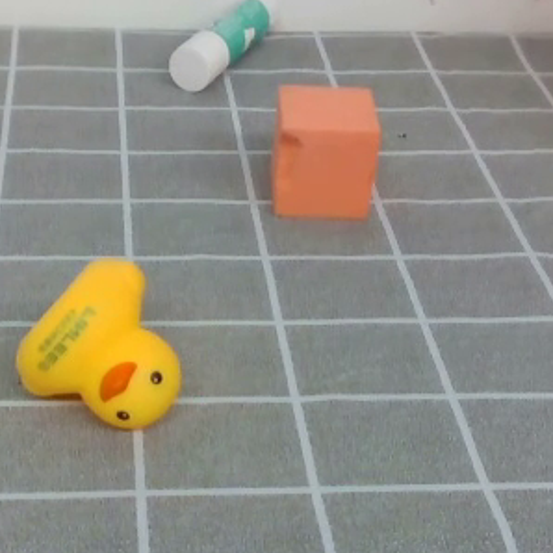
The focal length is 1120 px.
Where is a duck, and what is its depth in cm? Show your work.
Position in the image: (90, 349)
Opposite edges: (52, 303), (171, 404)
Apparent size = sqrt((171 - 52)^2 + (404 - 303)^2) = 156 px
Real size ≈ 4.5 cm
Depth = focal length * real size / apparent size = 1120 * 4.5 / 156 = 32.3 cm
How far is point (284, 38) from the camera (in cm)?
56.4
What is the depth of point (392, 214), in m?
0.44
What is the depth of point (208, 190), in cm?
44.6
